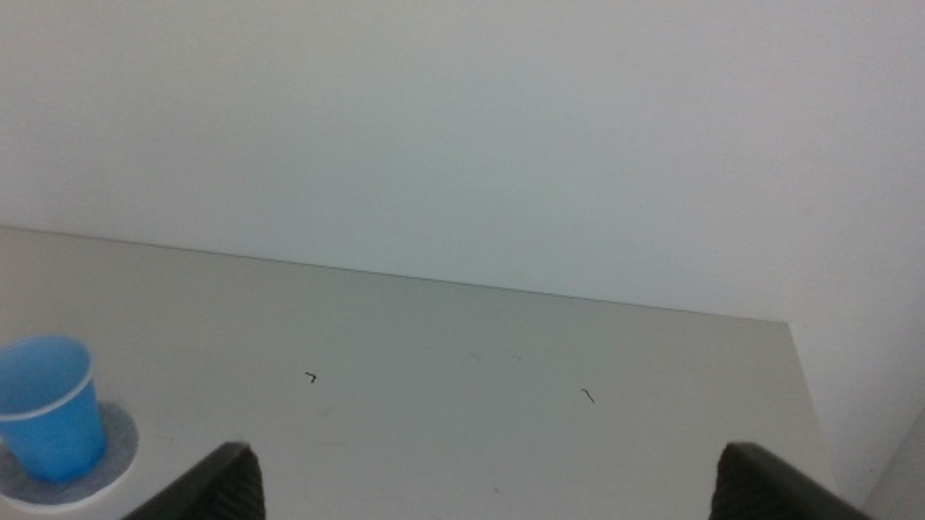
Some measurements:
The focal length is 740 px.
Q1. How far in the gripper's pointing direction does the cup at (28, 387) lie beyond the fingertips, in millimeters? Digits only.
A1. 298

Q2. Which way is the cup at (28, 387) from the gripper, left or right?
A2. left

